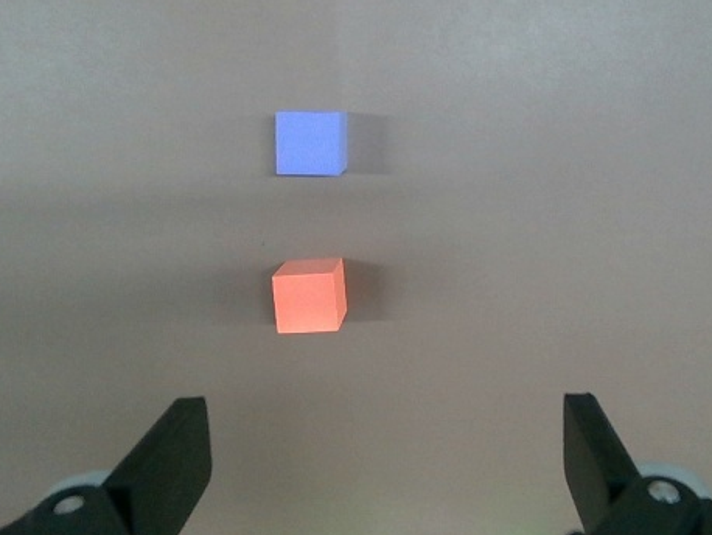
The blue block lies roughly 0.431m from the fingertips.
